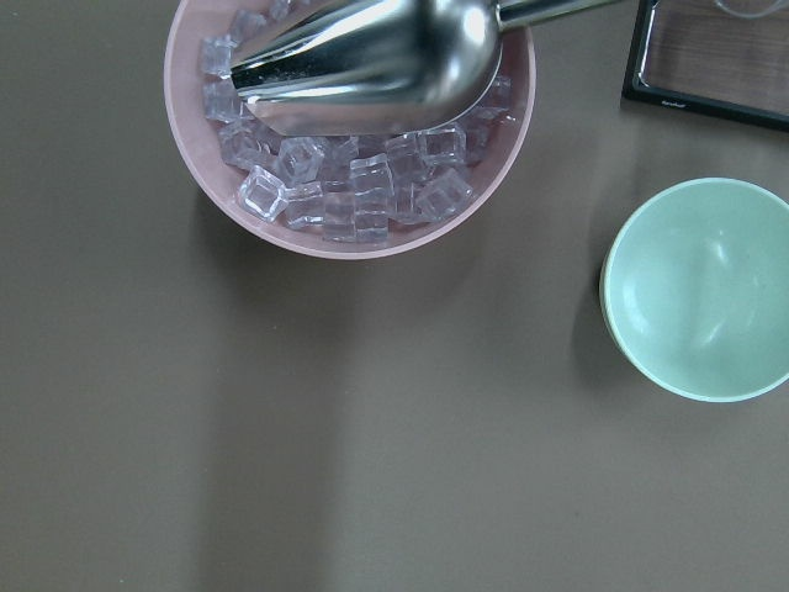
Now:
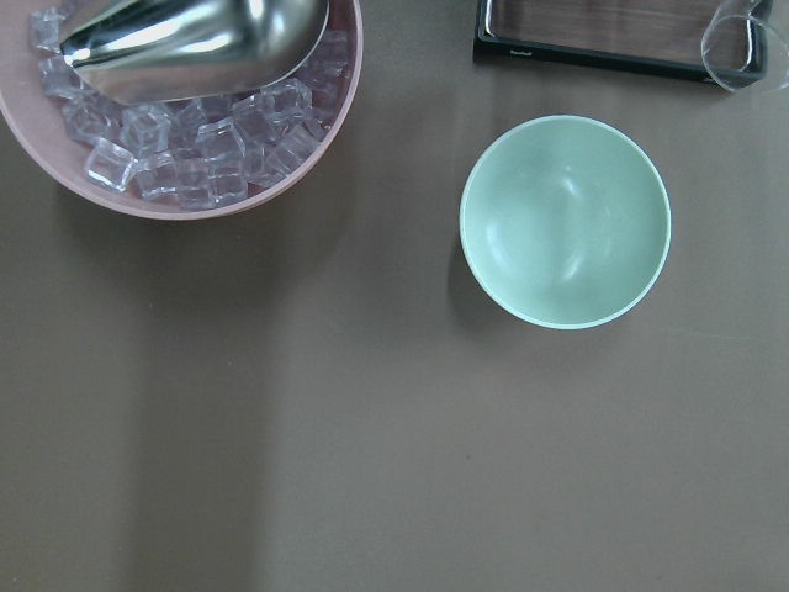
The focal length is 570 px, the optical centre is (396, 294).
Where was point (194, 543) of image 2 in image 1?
[294, 568]
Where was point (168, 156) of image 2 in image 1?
[317, 187]
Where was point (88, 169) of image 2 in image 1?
[244, 197]
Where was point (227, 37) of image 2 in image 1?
[398, 80]
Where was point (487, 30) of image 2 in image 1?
[641, 79]
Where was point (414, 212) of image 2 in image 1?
[545, 258]
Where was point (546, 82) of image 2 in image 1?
[695, 134]
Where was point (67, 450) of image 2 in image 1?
[181, 461]
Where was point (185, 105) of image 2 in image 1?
[343, 141]
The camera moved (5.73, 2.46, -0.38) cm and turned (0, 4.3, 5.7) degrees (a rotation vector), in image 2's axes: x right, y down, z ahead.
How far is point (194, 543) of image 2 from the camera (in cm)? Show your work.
Same point in image 1: (294, 568)
Lens distortion: small
Without the rotation = (294, 568) rotated by (0, -4.3, -5.7) degrees = (278, 583)
Shift in x = 278 - 194 = 84 px
Pixels from centre = 278 - 396 = -118 px
Depth = (focal length × move right - pixels from centre × move ahead) / shift = (570 × 5.73 - (-118) × (-0.38)) / 84 = (3266.1 - 44.84) / 84 = 3221.26 / 84 = 38.3 cm
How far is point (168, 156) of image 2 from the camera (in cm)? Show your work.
Same point in image 1: (317, 187)
Lens distortion: small
Without the rotation = (317, 187) rotated by (0, -4.3, -5.7) degrees = (262, 196)
Shift in x = 262 - 168 = 94 px
Pixels from centre = 262 - 396 = -134 px
Depth = (focal length × move right - pixels from centre × move ahead) / shift = (570 × 5.73 - (-134) × (-0.38)) / 94 = (3266.1 - 50.92) / 94 = 3215.18 / 94 = 34.2 cm
